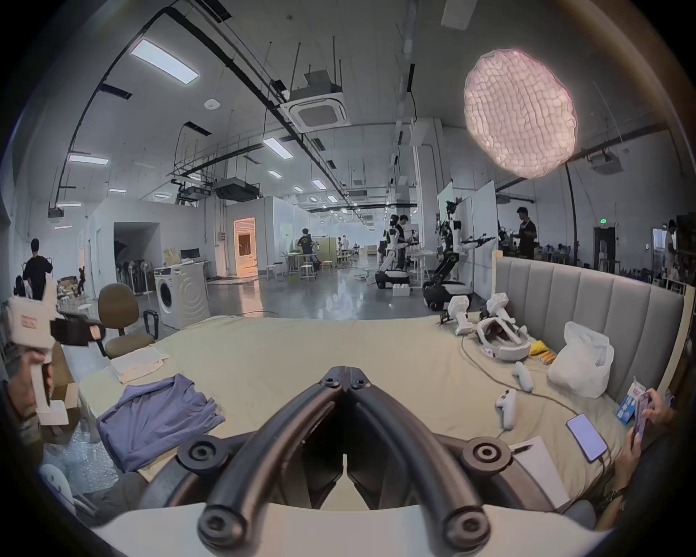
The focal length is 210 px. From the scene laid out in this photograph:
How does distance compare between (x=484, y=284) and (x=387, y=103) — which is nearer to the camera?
(x=484, y=284)

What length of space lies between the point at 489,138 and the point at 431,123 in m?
5.967

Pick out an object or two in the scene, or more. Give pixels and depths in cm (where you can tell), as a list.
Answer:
- headset (500,339): 72.5 cm
- white bag (581,360)

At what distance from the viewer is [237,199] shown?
656.6 cm

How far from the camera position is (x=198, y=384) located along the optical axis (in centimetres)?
53.5

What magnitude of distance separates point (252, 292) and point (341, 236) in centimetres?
397.1

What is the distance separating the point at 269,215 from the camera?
21.959 ft

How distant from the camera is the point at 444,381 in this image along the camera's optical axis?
1.851ft

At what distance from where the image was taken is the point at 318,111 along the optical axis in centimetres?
264.5

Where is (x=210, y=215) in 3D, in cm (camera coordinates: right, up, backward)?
(-511.4, 234.9, -627.4)

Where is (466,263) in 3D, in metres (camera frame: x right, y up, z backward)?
(2.299, 0.305, -3.585)

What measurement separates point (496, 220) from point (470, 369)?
8.021 ft

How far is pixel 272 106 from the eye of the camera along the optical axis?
2.635 meters

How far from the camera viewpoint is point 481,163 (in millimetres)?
5731

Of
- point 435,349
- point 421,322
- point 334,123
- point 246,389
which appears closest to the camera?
point 246,389

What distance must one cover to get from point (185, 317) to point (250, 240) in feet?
18.231

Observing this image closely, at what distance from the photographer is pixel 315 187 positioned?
733.1 cm

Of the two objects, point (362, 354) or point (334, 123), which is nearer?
point (362, 354)
